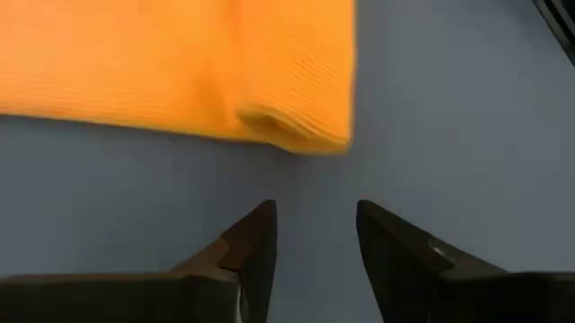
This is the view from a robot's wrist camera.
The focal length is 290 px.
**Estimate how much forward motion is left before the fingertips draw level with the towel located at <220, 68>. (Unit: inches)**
1.4 in.

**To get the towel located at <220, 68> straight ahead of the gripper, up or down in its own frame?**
Up.

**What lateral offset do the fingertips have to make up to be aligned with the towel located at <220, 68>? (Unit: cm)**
4.0 cm left.

